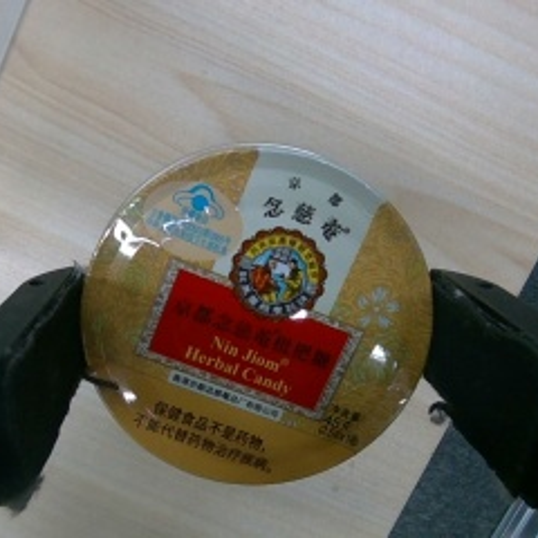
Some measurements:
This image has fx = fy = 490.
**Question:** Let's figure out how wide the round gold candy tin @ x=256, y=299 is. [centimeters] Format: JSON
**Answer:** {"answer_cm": 6.3}

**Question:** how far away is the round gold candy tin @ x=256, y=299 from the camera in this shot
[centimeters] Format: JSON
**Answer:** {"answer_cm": 8.8}

